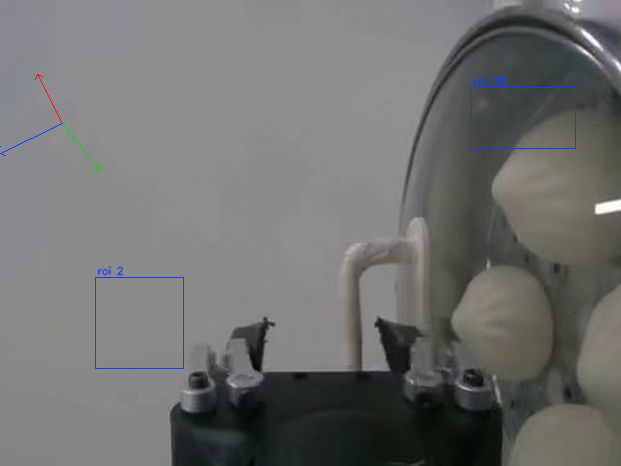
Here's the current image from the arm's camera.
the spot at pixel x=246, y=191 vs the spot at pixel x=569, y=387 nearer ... spot at pixel x=569, y=387
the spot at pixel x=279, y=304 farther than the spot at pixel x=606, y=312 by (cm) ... 39.8
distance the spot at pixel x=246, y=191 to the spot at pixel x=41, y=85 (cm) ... 31.2
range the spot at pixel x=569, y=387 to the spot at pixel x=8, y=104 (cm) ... 68.6
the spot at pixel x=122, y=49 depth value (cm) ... 56.7
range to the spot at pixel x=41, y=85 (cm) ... 55.3
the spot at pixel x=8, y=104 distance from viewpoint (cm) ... 54.6
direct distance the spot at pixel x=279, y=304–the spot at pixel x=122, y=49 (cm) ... 41.1
